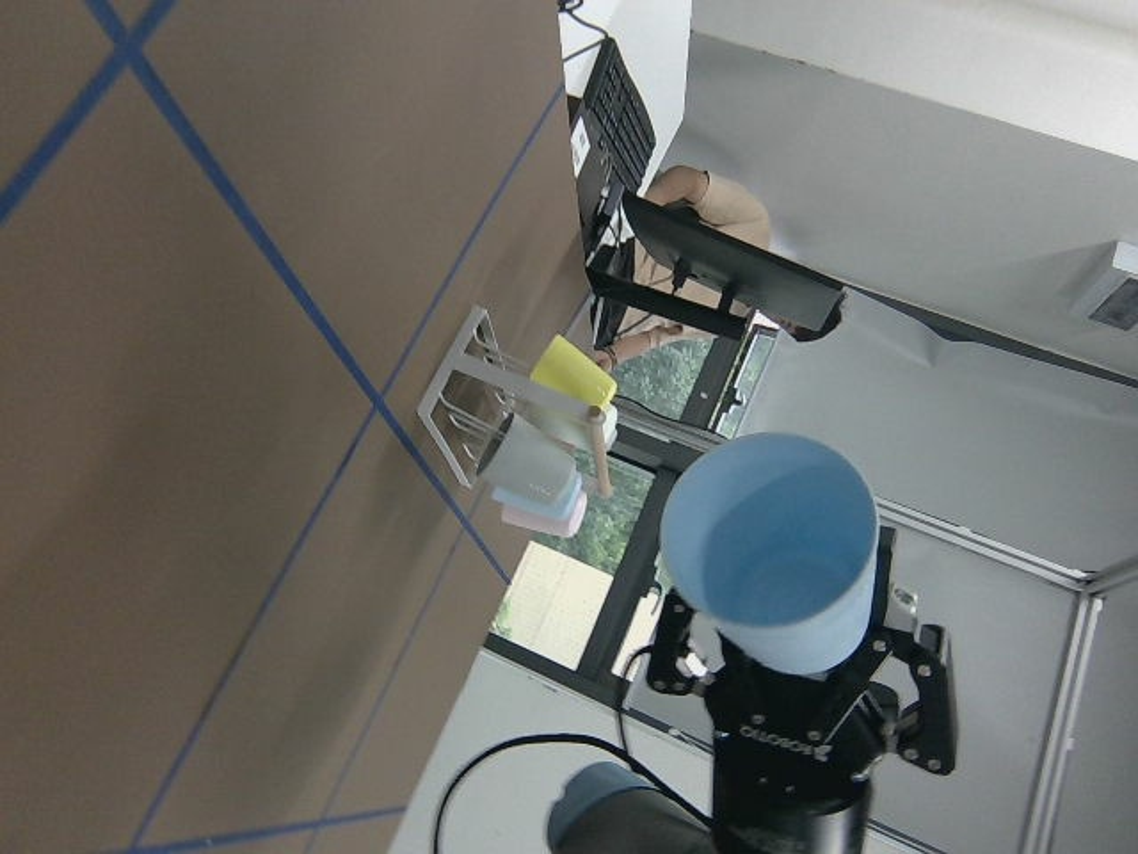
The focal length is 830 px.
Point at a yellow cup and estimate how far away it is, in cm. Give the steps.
Position in the image: (562, 369)
Edges: (543, 355), (608, 401)
Size in pixels = sqrt((608 - 543)**2 + (401 - 355)**2) = 80 px
Actual size ~ 8.2 cm
Distance from the camera = focal length * actual size / size in pixels = 830 * 8.2 / 80 = 85.1 cm
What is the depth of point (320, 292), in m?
0.59
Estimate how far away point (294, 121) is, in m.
0.50
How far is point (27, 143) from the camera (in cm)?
34.7
